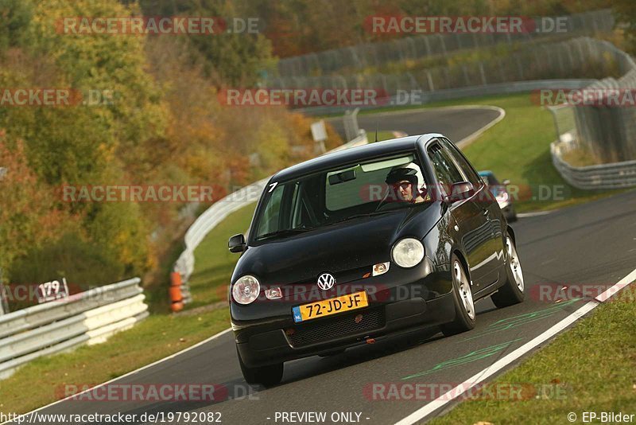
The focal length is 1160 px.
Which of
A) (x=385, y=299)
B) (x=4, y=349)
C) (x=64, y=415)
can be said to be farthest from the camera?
(x=4, y=349)

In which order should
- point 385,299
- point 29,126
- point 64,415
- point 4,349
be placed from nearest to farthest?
point 385,299
point 64,415
point 4,349
point 29,126

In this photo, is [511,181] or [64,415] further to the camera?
[511,181]

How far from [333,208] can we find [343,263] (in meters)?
1.43

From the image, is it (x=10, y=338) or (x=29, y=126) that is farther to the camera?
(x=29, y=126)

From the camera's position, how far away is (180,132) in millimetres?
67000

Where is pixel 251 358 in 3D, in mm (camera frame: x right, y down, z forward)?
(-524, 1151, 9125)

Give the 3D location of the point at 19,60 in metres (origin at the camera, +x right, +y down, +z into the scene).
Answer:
(-12.41, -6.33, 48.06)

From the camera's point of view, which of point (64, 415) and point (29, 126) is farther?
point (29, 126)

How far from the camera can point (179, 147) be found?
65125 millimetres

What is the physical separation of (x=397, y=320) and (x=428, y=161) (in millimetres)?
1838

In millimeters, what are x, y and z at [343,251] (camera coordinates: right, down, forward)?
(196, 302, 9047)

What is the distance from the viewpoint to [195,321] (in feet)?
78.1

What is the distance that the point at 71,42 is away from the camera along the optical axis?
55.4 metres

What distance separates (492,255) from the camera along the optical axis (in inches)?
421

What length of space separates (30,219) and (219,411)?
1143 inches

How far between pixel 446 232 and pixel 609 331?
1.64 meters

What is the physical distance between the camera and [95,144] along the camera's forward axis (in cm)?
4331

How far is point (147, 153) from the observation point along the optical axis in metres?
63.7

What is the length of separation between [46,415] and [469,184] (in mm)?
5260

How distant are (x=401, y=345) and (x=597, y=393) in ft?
12.2

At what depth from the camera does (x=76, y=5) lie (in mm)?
57406

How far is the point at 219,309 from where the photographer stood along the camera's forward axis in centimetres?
2552
